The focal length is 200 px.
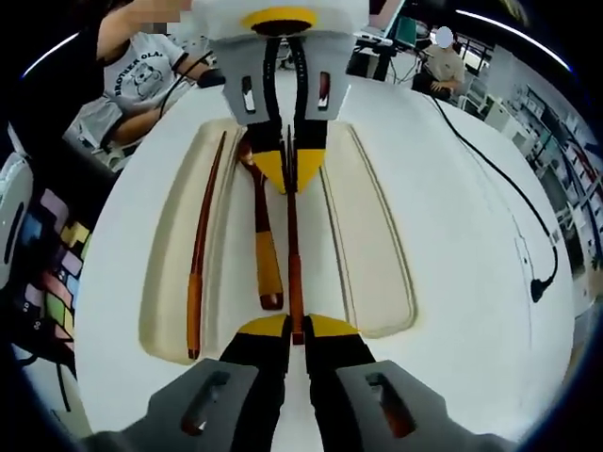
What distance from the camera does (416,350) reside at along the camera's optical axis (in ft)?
0.36

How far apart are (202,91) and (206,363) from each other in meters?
0.46

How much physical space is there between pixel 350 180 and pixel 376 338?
5.61 inches

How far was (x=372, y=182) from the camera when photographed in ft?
0.61

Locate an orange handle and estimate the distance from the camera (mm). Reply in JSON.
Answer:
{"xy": [265, 254], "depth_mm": 139}

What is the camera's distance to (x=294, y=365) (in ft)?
0.35

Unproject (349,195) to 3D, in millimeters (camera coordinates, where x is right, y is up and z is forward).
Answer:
(45, 28, 177)

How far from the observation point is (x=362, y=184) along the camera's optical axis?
0.18 m

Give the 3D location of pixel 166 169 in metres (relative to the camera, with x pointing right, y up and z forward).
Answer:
(-0.158, 0.067, 0.190)

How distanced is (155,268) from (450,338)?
0.25 meters

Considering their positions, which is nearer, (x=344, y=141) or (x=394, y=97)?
(x=344, y=141)

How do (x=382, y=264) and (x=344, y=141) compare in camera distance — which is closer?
(x=382, y=264)

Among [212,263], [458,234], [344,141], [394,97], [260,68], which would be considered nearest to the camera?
[260,68]

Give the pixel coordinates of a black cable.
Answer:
(524, 196)

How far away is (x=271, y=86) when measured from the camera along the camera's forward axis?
0.363 ft

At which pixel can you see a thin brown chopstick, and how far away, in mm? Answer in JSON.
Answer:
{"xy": [293, 246], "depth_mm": 144}

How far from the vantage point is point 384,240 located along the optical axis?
0.15 meters

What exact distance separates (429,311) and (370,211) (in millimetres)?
102

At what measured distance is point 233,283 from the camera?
5.22 inches

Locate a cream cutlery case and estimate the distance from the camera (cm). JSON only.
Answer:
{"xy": [377, 311], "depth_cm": 12.6}

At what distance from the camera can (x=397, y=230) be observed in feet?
0.52
